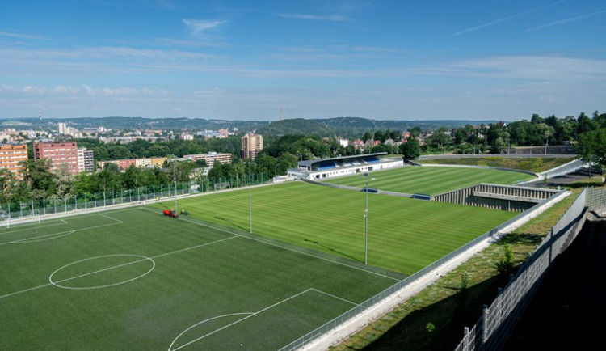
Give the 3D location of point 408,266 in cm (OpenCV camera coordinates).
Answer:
(872, 752, 3334)

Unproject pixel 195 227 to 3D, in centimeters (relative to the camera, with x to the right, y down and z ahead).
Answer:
(-1254, 611, 4722)

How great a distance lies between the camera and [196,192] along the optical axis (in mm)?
72938

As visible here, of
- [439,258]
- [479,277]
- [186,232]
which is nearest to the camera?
[479,277]

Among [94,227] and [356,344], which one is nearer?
[356,344]

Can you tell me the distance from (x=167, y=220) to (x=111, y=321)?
92.8 ft

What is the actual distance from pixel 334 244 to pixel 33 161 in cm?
5331

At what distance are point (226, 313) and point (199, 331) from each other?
2.55 m

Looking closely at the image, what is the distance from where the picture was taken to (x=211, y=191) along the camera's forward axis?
74.6 meters

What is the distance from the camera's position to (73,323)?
939 inches

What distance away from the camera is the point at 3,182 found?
210 ft

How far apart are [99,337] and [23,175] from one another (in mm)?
58718

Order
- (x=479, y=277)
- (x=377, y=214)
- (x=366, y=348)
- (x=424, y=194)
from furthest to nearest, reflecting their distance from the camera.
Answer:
(x=424, y=194)
(x=377, y=214)
(x=479, y=277)
(x=366, y=348)

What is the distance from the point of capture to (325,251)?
1471 inches

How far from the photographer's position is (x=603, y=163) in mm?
76125

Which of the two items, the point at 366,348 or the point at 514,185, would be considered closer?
the point at 366,348

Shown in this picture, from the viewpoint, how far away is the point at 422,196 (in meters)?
64.4

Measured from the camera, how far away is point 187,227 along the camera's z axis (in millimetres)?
47344

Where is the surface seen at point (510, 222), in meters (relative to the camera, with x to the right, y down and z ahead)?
(22.11, 5.04, 43.00)

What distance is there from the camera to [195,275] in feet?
103

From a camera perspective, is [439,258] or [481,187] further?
[481,187]

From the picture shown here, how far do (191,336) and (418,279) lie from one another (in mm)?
15804

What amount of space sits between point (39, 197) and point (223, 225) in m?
34.3
